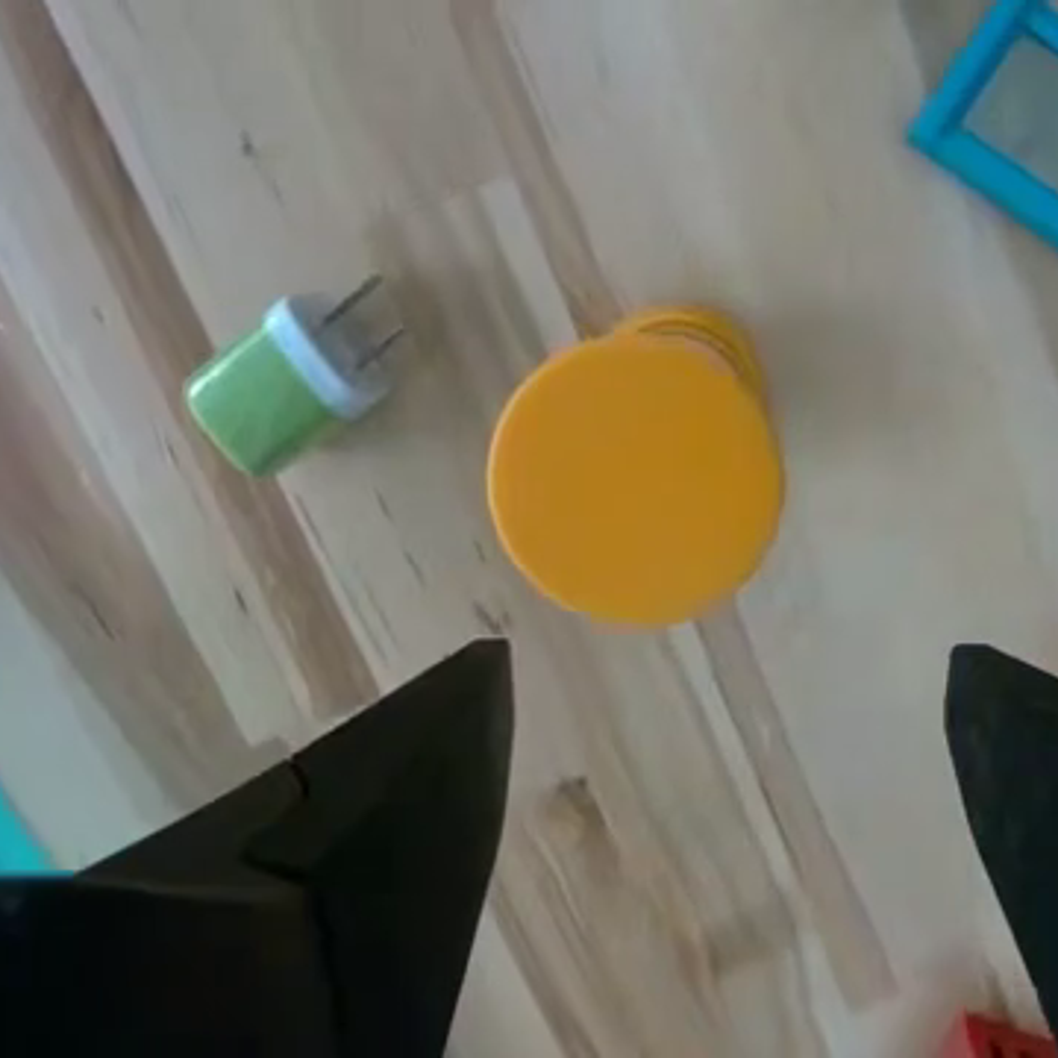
To sit at the horizontal centre of the frame, the green plug adapter should move right.
compared to the green plug adapter, the yellow-capped sand timer is more to the right in this shot.
In distance from the camera, the yellow-capped sand timer compared with the green plug adapter is closer.
